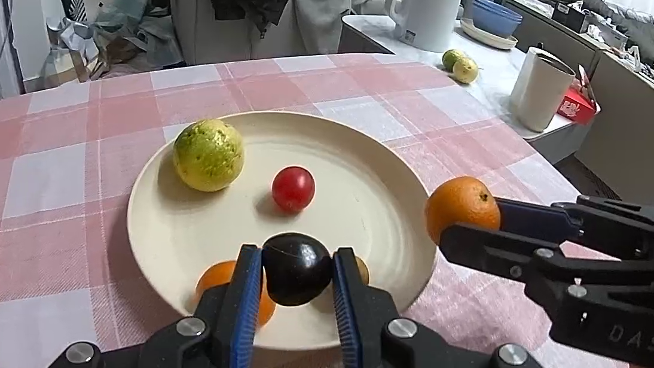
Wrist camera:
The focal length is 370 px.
How wide is the red tomato at column 295, row 187 where the fingers would close on it?

Side to side, the width of the red tomato at column 295, row 187 is about 2.8 cm.

Quick check: width of the mottled green fruit at column 208, row 149?

The width of the mottled green fruit at column 208, row 149 is 4.6 cm.

Is the mottled green fruit at column 208, row 149 nearer to the camera than the wide cream plate at column 367, row 203, or the other way round?

Comparing the wide cream plate at column 367, row 203 with the mottled green fruit at column 208, row 149, the nearer to the camera is the mottled green fruit.

